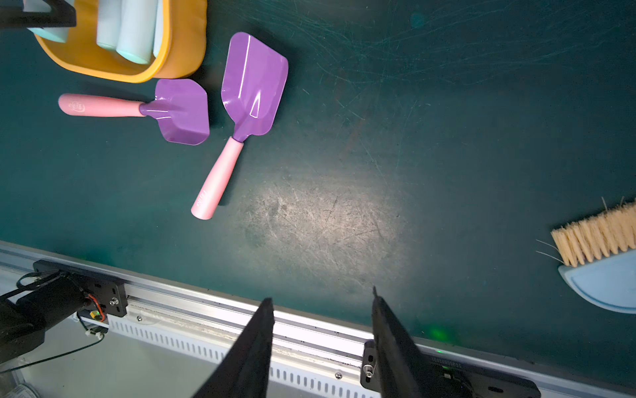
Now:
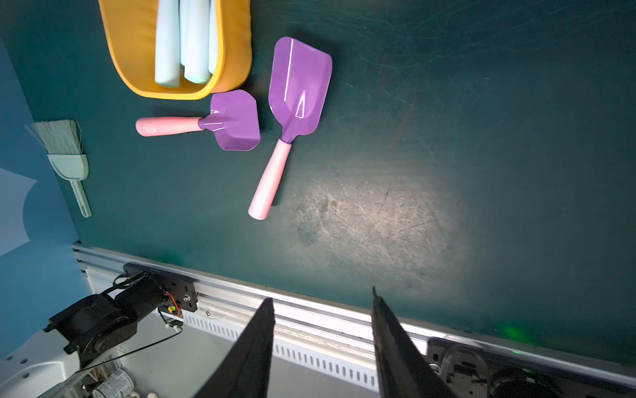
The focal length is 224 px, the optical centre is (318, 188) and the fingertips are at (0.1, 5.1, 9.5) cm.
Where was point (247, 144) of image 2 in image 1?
[194, 137]
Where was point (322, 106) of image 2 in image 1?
[276, 108]
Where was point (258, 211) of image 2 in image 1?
[202, 210]
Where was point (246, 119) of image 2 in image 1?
[195, 111]
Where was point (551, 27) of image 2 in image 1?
[481, 67]
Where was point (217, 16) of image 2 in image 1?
out of view
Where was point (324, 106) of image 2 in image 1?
[279, 108]
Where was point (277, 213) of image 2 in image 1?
[224, 213]
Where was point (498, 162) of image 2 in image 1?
[433, 180]
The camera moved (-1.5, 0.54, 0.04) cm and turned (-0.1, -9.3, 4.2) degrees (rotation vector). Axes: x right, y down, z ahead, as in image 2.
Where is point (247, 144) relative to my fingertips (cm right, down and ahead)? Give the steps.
Same point in image 1: (194, 137)
Lens distortion: small
Corrected for the turn = (194, 137) rotated by (0.1, 9.3, -4.2) degrees = (235, 148)
Parallax in x = 235 - 247 = -12 px
Pixels from centre = 235 - 318 = -83 px
Depth = (focal length * move right - pixels from centre * move ahead) / parallax = (224 * (-1.5) - (-83) * 0.04) / (-12) = (-336 - (-3.32)) / (-12) = -332.68 / (-12) = 27.7 cm
Right of the camera ≈ -8.8 cm
Down from the camera ≈ -5.1 cm
From the fingertips = (right, down, depth) - fingertips = (-8.8, -5.1, 27.7) - (0.1, 5.1, 9.5) = (-8.9, -10.2, 18.2) cm
Is that point where the fingertips would close? no
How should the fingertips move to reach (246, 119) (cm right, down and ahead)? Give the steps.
Same point in image 1: (195, 111)
Lens distortion: small
Corrected for the turn = (195, 111) rotated by (0.1, 9.3, -4.2) degrees = (234, 123)
Parallax in x = 234 - 246 = -12 px
Pixels from centre = 234 - 318 = -84 px
Depth = (focal length * move right - pixels from centre * move ahead) / parallax = (224 * (-1.5) - (-84) * 0.04) / (-12) = (-336 - (-3.36)) / (-12) = -332.64 / (-12) = 27.7 cm
Right of the camera ≈ -8.9 cm
Down from the camera ≈ -8.0 cm
From the fingertips = (right, down, depth) - fingertips = (-8.9, -8.0, 27.7) - (0.1, 5.1, 9.5) = (-9.0, -13.1, 18.2) cm
Is that point where the fingertips would close? no
